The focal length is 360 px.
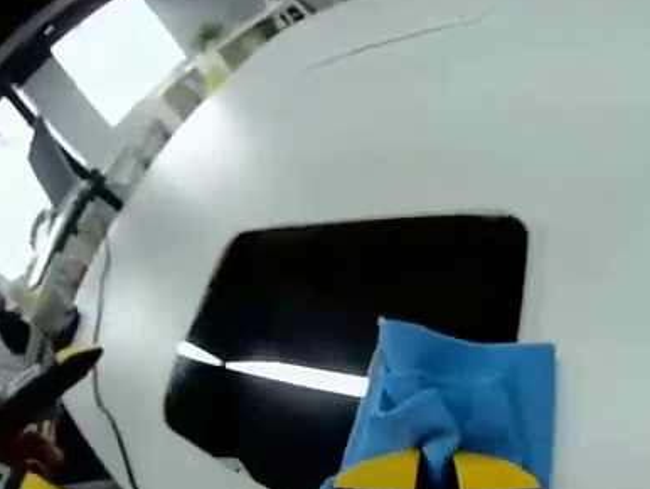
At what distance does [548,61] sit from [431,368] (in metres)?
0.282

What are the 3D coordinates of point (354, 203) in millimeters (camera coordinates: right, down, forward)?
(19, -28, 238)

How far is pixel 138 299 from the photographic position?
0.365 meters

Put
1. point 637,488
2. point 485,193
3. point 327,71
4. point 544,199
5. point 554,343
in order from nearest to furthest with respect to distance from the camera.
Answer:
point 637,488 < point 554,343 < point 544,199 < point 485,193 < point 327,71

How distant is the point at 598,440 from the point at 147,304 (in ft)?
1.274

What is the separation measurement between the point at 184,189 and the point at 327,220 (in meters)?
0.316

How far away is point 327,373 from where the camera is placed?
164mm

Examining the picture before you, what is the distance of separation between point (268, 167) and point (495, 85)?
0.731ft

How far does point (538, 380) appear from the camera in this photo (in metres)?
0.100

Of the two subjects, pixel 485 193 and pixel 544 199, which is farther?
pixel 485 193

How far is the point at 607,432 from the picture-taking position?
0.084 meters

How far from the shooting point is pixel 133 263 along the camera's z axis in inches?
17.35

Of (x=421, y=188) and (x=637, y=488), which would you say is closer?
(x=637, y=488)

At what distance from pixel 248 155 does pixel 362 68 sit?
0.172 metres

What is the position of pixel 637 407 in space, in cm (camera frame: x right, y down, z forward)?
(11.1, 5.8, 8.2)

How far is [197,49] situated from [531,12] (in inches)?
162.04

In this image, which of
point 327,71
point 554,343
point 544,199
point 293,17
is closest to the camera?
point 554,343

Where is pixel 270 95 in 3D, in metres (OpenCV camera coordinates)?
(-0.098, -0.238, 0.535)

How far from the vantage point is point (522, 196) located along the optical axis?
168mm

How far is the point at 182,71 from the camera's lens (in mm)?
4015

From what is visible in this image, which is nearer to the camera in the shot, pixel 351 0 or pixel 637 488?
pixel 637 488

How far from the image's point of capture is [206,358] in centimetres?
22.6

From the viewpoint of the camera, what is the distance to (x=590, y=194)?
0.145 meters
